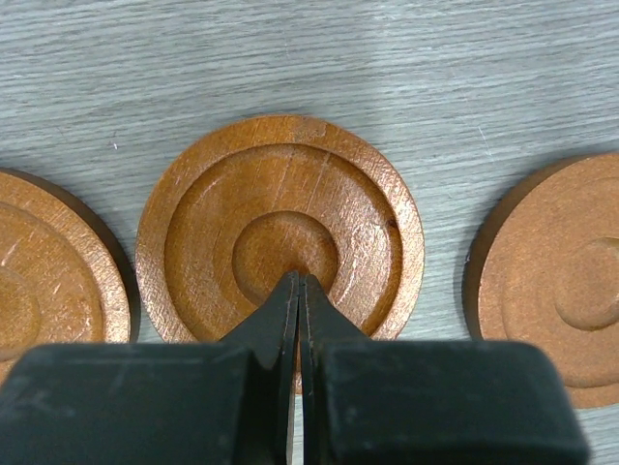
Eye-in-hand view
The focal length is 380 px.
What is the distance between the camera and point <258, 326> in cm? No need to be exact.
approximately 9 cm
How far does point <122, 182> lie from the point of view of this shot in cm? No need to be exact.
approximately 14 cm
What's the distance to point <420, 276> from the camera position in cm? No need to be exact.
approximately 15 cm
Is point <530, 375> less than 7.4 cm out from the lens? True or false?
true
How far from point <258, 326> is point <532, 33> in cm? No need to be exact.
approximately 15 cm
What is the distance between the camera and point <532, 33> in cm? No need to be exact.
approximately 14 cm
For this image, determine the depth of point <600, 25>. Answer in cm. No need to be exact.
approximately 15 cm
